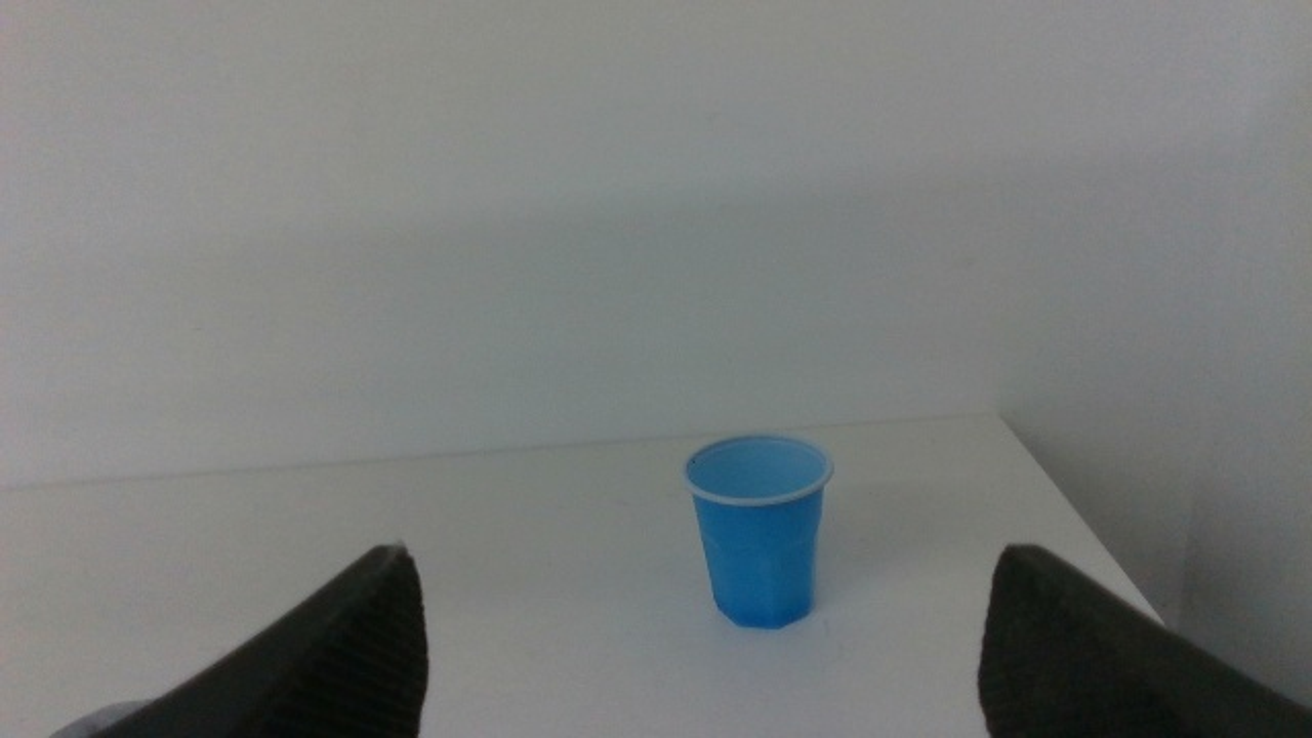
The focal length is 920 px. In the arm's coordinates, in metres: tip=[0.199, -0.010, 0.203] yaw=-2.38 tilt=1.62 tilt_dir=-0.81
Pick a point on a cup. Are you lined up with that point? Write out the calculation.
Cup: at (759, 531)
Where the gripper would land if lowered vertically: below the picture
Gap right in the picture ≈ 0.025 m
Gap up in the picture ≈ 0.267 m
Picture right, in the arm's axes = (cos(yaw), sin(yaw)) = (cos(-2.38), sin(-2.38)) = (-0.724, -0.690)
Picture up, in the arm's axes = (-sin(yaw), cos(yaw)) = (0.690, -0.724)
Move = gap right × picture right + gap up × picture up = 0.025 × (-0.724, -0.690) + 0.267 × (0.690, -0.724) = (0.166, -0.211) m
Target = tip + move = (0.199, -0.010) + (0.166, -0.211) = (0.365, -0.221) m
Distance to move = √(0.166² + (-0.211)²) = 0.268 m
Lined up (within 0.02 m)? 0.268 ≥ 0.02, so no
